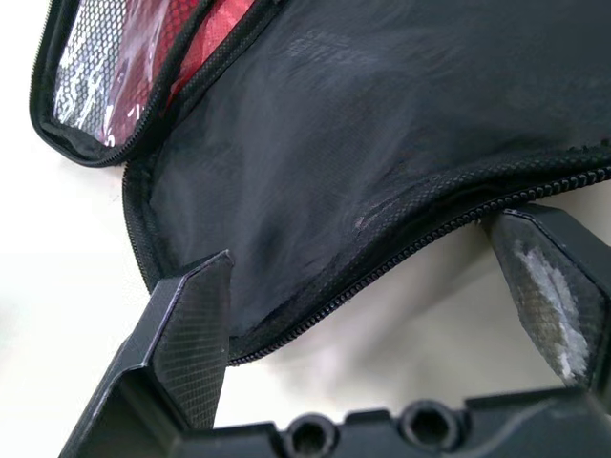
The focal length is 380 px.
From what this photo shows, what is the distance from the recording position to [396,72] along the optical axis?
0.109 metres

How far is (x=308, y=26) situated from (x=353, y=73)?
1.46 inches

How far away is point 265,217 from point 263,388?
5.3 centimetres

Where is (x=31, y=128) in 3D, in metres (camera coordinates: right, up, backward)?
(-0.144, 0.054, -0.199)

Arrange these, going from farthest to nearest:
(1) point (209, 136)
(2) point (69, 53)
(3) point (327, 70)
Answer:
1. (2) point (69, 53)
2. (1) point (209, 136)
3. (3) point (327, 70)

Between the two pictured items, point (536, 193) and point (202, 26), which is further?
point (202, 26)

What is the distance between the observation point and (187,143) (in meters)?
0.166

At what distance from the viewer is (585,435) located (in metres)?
0.043

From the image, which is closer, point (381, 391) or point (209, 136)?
point (381, 391)

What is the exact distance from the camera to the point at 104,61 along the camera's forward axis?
0.638ft

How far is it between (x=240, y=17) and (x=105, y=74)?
8.1 centimetres

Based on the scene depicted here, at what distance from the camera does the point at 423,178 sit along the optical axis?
0.093m

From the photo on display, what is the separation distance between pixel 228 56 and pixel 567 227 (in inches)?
5.68

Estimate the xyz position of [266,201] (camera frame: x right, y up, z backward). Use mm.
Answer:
(-11, 9, -126)

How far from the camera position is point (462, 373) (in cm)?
9.2

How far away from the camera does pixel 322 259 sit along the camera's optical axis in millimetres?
105

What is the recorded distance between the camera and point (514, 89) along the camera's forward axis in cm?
9.3

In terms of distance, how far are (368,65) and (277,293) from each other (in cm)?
7.5

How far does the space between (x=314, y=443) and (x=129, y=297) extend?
112mm

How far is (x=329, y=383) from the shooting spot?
0.105 meters

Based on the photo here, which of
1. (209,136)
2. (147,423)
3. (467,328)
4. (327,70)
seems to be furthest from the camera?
(209,136)

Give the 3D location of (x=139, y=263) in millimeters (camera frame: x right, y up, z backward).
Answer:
(-59, -13, -138)

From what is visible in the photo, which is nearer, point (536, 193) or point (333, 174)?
point (536, 193)
